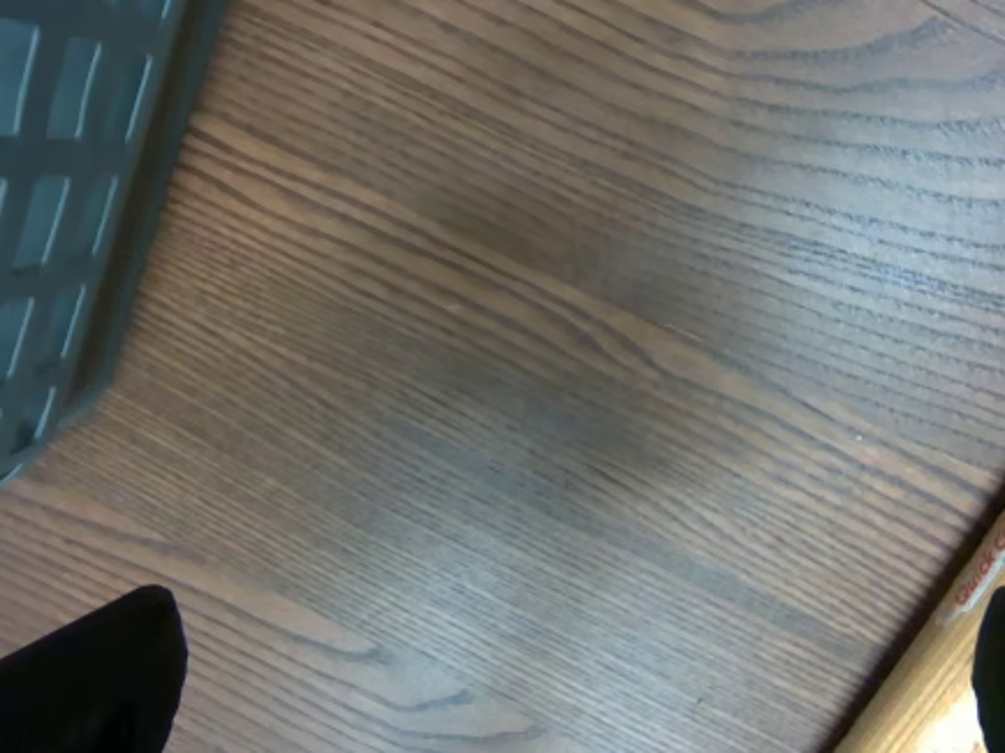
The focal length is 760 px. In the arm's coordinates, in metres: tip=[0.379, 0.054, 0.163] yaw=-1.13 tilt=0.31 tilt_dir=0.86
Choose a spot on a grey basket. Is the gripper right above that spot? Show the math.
Grey basket: pixel (17, 52)
Where the gripper would land: (627, 375)
Offset right in the picture ≈ -0.133 m
Offset up in the picture ≈ 0.088 m
Picture right, in the arm's axes = (cos(yaw), sin(yaw)) = (cos(-1.13), sin(-1.13)) = (0.427, -0.904)
Picture up, in the arm's axes = (-sin(yaw), cos(yaw)) = (0.904, 0.427)
Move = offset right · picture right + offset up · picture up = -0.133 · (0.427, -0.904) + 0.088 · (0.904, 0.427) = (0.023, 0.158) m
Target = tip + move = (0.379, 0.054) + (0.023, 0.158) = (0.402, 0.212) m
Length of the move = √(0.023² + 0.158²) = 0.160 m
Lined up (within 0.02 m)? 0.160 ≥ 0.02, so no
